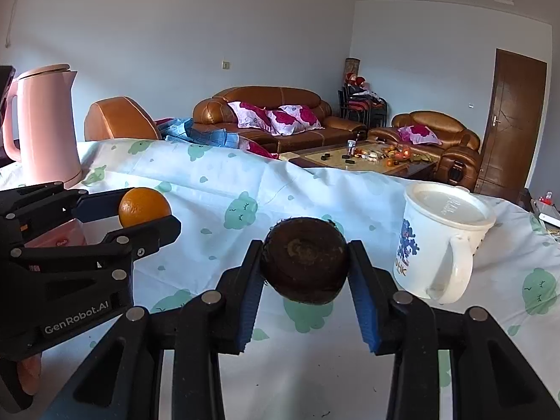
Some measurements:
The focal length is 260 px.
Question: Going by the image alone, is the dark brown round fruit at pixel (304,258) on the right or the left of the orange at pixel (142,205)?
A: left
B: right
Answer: B

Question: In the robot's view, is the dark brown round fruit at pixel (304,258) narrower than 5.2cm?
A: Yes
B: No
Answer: A

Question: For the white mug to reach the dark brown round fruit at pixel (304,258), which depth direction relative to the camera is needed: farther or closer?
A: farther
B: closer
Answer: B

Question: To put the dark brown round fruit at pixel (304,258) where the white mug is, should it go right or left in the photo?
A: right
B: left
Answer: A

